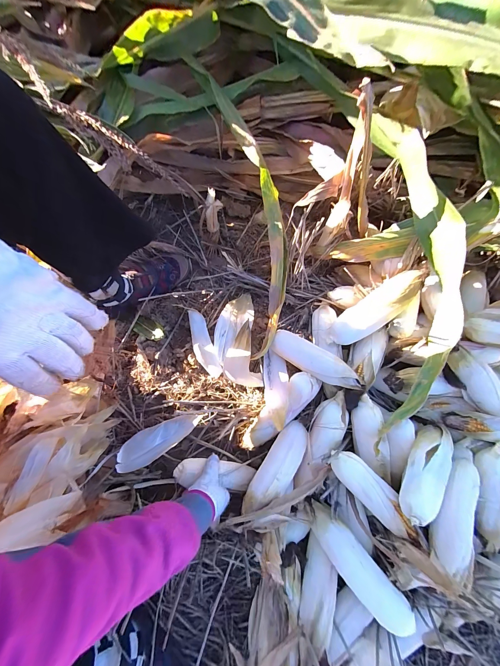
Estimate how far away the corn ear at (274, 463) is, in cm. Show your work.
Edges: (299, 422), (244, 515)
True span ≈ 21.2 cm
Apparent span = √((299 - 244)² + (515 - 422)²) = 108 px
Focal length ≈ 270 px
Depth = focal length · true span / apparent span = 270 · 21.2 / 108 = 53.0 cm
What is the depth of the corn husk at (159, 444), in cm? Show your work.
Edges: (118, 473), (203, 414)
True span ≈ 22.0 cm
Apparent span = √((203 - 118)² + (473 - 414)²) = 103 px
Depth = focal length · true span / apparent span = 270 · 22.0 / 103 = 57.7 cm
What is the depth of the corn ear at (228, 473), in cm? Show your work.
Edges: (173, 472), (252, 477)
True span ≈ 15.7 cm
Apparent span = √((252 - 173)² + (477 - 472)²) = 79 px
Depth = focal length · true span / apparent span = 270 · 15.7 / 79 = 53.7 cm
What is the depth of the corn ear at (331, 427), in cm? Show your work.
Edges: (341, 391), (317, 463)
True span ≈ 15.5 cm
Apparent span = √((341 - 317)² + (463 - 391)²) = 76 px
Depth = focal length · true span / apparent span = 270 · 15.5 / 76 = 55.1 cm
